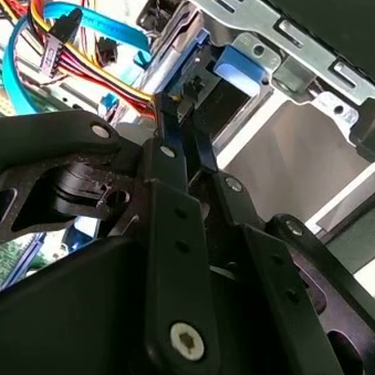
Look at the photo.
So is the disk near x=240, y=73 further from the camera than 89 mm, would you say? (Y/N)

Y

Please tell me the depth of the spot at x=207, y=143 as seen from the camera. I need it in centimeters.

14.4 cm from the camera.

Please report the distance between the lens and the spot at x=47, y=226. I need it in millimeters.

110 mm or so.

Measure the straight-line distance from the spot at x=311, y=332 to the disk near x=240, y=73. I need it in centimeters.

Close to 8.7 cm.

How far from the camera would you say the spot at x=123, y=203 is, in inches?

The camera is 4.5 in from the spot at x=123, y=203.

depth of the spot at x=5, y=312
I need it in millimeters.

It's roughly 64 mm from the lens.

